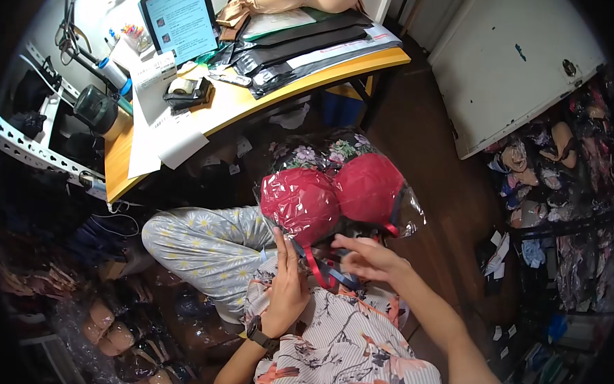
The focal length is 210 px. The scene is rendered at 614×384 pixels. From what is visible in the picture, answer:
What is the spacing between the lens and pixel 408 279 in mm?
306

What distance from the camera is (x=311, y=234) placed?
0.37 metres

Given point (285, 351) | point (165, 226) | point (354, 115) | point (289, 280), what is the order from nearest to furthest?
point (285, 351)
point (289, 280)
point (165, 226)
point (354, 115)

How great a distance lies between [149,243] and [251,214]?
260 mm

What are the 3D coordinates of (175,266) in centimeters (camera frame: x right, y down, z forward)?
(-29.6, 16.3, 38.9)

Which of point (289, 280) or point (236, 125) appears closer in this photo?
point (289, 280)

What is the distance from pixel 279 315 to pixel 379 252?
0.19 metres

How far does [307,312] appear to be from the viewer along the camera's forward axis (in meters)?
0.34

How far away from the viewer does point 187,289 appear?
66.9cm

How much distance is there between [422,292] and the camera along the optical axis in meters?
0.29

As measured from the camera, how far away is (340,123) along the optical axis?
91.3cm

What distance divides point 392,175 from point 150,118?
540 millimetres

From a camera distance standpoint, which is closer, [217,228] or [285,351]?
[285,351]

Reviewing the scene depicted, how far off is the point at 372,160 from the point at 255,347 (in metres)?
0.43

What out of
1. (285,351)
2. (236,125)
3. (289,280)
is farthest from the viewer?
(236,125)

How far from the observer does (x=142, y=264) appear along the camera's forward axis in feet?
2.48

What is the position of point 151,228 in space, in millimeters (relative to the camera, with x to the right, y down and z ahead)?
(-353, 79, 381)

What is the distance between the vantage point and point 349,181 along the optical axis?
1.326 feet

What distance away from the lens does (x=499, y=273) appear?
85.8 cm

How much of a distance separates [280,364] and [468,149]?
1.34m

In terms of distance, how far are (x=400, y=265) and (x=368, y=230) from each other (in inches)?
5.24

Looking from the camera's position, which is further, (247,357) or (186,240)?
(186,240)

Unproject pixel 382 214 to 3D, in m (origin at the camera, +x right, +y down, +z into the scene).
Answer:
(0.142, 0.043, 0.385)
